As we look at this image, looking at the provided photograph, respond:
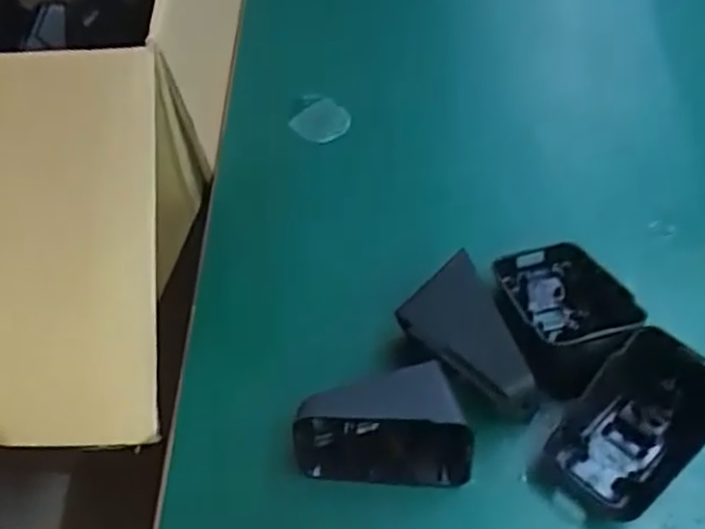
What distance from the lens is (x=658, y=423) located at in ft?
1.03

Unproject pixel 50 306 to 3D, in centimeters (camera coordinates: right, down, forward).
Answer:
(-17.9, 2.5, 44.5)

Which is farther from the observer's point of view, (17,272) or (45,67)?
(17,272)

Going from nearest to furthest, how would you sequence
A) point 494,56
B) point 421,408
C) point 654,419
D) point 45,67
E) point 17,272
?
point 421,408
point 654,419
point 45,67
point 17,272
point 494,56

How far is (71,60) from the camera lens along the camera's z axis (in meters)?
0.35

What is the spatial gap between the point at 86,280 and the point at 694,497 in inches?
12.91

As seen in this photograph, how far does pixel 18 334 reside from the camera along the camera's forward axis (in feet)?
1.47

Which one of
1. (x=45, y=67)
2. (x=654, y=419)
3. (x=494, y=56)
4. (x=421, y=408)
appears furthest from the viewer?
(x=494, y=56)

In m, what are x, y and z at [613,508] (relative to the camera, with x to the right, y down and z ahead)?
(0.104, 0.097, 0.308)

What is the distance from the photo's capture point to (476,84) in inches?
26.67

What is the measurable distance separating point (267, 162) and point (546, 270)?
44.3 centimetres

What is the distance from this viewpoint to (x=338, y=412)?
29.0 centimetres

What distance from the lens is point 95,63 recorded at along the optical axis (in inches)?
13.69

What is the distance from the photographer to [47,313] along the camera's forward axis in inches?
17.58

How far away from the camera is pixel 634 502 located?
30.6 centimetres

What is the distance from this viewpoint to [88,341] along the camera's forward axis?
1.484ft

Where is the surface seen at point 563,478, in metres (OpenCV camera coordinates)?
(0.085, 0.086, 0.312)

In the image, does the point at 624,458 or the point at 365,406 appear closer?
the point at 365,406

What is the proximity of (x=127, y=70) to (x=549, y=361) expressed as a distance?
0.23m

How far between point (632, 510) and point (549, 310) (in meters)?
0.09

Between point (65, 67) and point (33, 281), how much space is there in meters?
0.14
